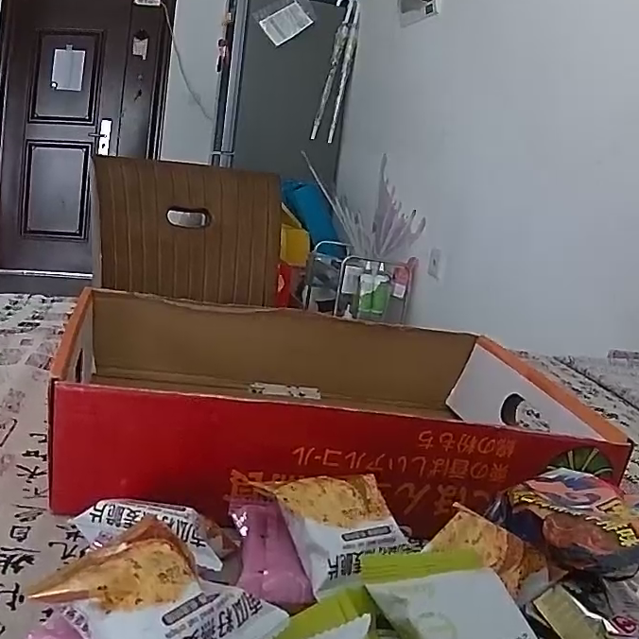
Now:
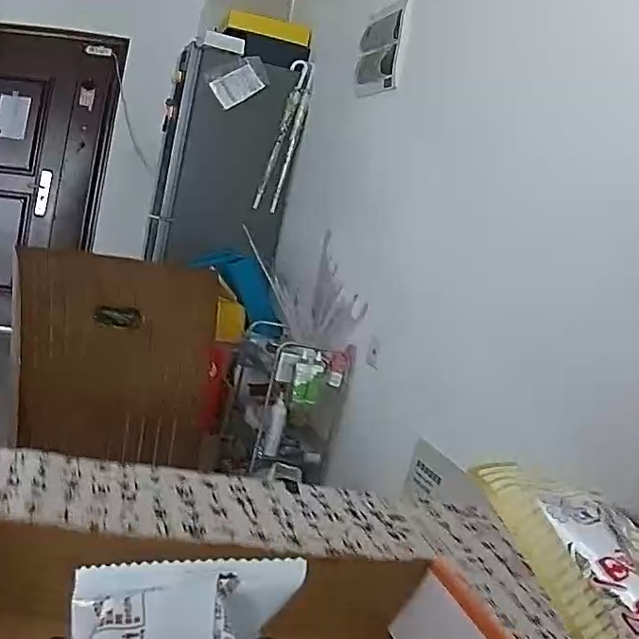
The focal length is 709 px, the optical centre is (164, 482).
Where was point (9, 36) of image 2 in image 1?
out of view
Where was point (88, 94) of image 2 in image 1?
[141, 44]
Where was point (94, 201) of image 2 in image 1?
[155, 145]
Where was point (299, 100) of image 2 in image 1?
[347, 34]
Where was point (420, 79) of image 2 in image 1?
[458, 3]
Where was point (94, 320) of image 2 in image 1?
[168, 223]
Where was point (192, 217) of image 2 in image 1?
[252, 151]
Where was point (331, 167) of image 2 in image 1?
[382, 95]
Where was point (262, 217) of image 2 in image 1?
[320, 147]
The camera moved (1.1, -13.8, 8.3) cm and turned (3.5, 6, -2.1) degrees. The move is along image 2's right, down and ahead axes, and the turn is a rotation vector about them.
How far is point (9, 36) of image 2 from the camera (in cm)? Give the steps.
Same point in image 1: out of view, so can't triangulate
Depth by eye ≈ 398.8 cm
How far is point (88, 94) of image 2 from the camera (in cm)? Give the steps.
Same point in image 1: (141, 44)
Lens distortion: too large to triangulate
Depth by eye ≈ 423.9 cm
